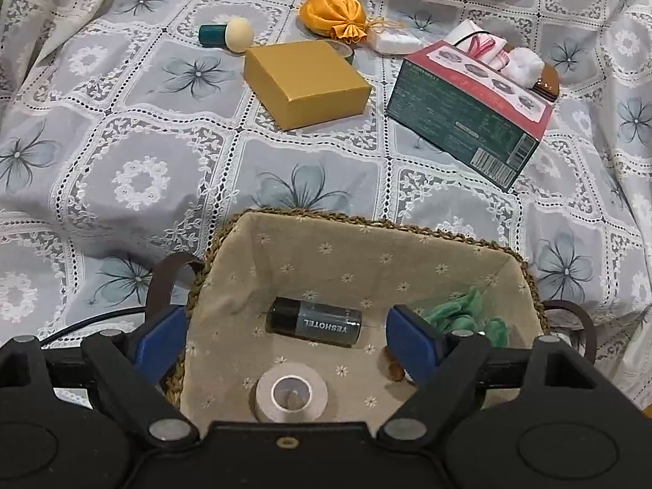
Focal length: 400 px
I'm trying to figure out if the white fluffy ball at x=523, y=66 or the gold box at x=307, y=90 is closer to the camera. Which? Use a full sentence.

Of the white fluffy ball at x=523, y=66 and the gold box at x=307, y=90, the camera is closer to the gold box.

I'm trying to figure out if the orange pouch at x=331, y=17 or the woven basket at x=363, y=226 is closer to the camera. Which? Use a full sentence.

Of the orange pouch at x=331, y=17 and the woven basket at x=363, y=226, the camera is closer to the woven basket.

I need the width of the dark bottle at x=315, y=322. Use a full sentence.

From the image, the width of the dark bottle at x=315, y=322 is estimated at 3.0 cm.

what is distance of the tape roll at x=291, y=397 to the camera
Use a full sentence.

The distance between the lens and the tape roll at x=291, y=397 is 25.7 cm.

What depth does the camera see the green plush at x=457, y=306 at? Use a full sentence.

Measured from the camera, the green plush at x=457, y=306 is 26.0 cm away.

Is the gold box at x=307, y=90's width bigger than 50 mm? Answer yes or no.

Yes

